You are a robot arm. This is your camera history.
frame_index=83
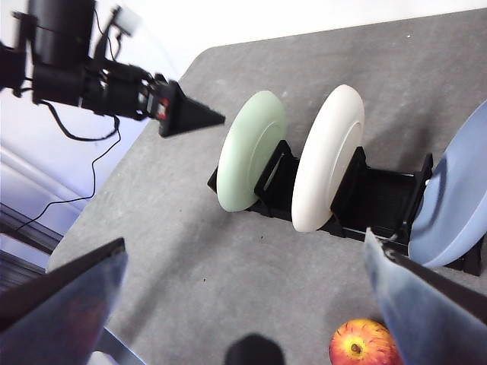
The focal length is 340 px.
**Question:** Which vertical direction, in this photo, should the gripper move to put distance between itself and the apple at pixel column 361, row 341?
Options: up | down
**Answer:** up

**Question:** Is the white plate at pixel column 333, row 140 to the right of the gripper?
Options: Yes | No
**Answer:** Yes

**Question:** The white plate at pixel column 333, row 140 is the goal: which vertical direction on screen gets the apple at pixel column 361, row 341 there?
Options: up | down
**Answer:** up

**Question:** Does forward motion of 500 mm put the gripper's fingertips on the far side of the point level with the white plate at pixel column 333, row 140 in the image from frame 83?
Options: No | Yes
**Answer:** Yes

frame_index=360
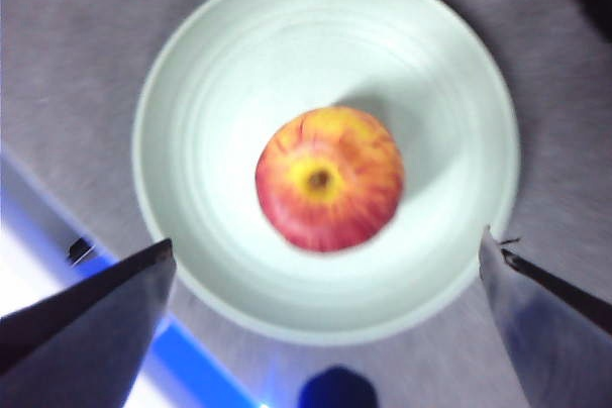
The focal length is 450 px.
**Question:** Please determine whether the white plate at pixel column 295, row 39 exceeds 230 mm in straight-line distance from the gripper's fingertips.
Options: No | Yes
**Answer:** No

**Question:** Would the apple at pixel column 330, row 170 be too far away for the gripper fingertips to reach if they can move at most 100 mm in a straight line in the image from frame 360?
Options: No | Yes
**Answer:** No

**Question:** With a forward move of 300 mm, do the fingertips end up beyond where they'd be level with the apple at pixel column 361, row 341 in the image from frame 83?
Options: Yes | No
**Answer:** Yes

